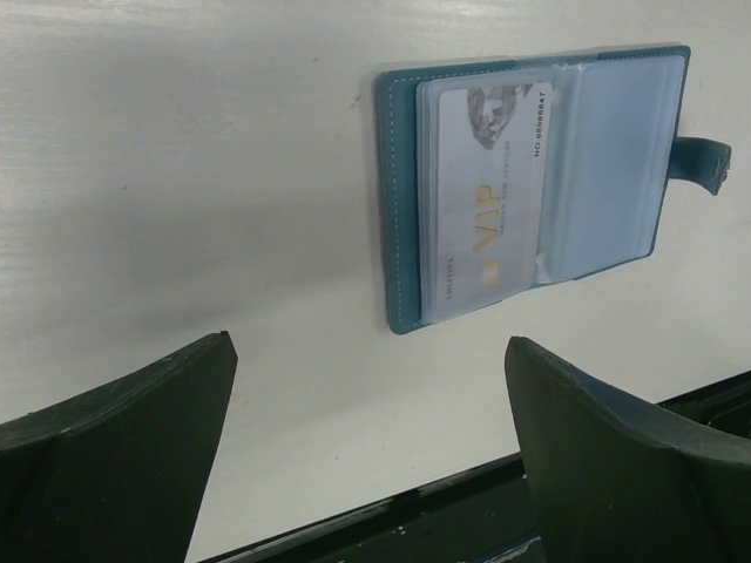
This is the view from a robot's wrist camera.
Which item needs only a narrow doorway for the arm to carry it through, the whitish credit card near (492,117) or the card holder near (523,190)?
the whitish credit card
Would a sleeve tailored to the card holder near (523,190) be too loose on the whitish credit card near (492,117)?
yes
